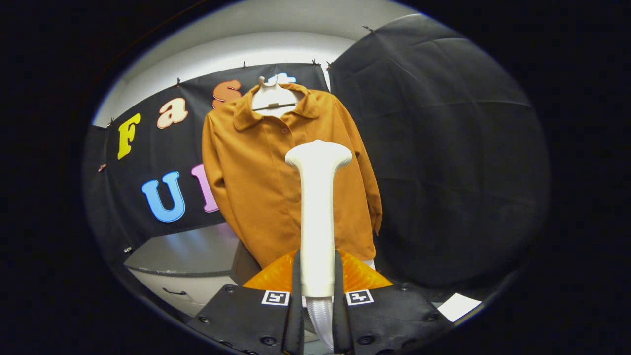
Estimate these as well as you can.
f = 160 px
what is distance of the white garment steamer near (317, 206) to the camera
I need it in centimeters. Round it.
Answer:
14
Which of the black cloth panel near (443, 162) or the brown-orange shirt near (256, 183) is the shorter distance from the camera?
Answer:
brown-orange shirt
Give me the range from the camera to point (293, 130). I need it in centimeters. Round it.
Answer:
39
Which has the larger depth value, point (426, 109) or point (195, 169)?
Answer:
point (195, 169)
